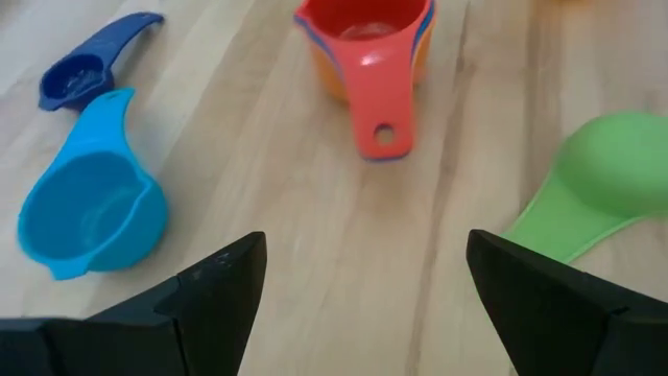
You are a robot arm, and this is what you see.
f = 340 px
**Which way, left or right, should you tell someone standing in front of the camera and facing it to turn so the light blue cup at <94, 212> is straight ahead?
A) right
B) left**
A)

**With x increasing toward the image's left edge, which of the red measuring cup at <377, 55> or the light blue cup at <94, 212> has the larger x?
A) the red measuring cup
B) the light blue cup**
B)

